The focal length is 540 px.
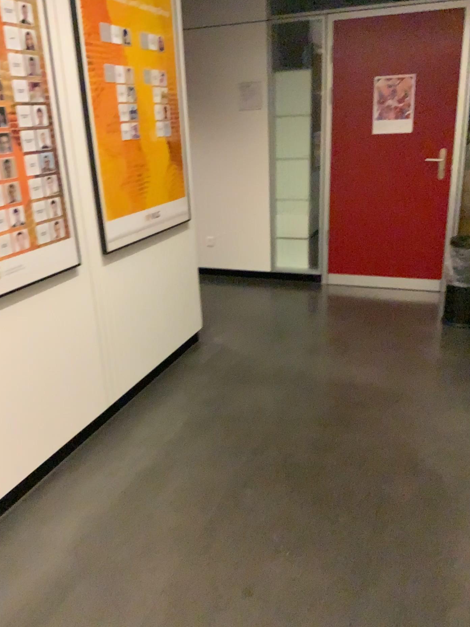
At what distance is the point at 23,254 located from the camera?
2044 millimetres

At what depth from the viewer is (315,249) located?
4.82 m

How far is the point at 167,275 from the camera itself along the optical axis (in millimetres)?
3220

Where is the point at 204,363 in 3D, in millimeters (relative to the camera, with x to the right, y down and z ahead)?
(-188, 312, 3380)

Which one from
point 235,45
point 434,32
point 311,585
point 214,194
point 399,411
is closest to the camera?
point 311,585

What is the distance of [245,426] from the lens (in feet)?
8.76

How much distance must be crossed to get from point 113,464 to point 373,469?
1128 mm

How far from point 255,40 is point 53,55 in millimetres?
2696

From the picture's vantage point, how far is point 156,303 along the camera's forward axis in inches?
123

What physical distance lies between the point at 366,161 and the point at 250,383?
2298 millimetres

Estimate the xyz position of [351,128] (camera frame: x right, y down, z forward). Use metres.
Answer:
(0.94, -1.49, 4.33)

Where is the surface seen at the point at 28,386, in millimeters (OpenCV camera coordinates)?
(-829, 291, 2172)

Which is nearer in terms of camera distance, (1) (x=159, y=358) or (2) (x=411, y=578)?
(2) (x=411, y=578)

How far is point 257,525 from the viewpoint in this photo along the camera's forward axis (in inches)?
79.5

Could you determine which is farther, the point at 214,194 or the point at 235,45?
the point at 214,194

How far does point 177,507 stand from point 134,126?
1.80 m

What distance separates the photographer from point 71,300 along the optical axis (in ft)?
7.82

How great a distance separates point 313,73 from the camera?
4337 millimetres

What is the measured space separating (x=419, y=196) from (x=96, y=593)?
3685 millimetres

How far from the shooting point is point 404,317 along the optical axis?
3951mm

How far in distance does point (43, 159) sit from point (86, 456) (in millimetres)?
1301

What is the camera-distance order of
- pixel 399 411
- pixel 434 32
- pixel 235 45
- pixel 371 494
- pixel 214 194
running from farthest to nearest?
pixel 214 194 → pixel 235 45 → pixel 434 32 → pixel 399 411 → pixel 371 494

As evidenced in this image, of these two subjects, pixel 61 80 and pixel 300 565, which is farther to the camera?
pixel 61 80
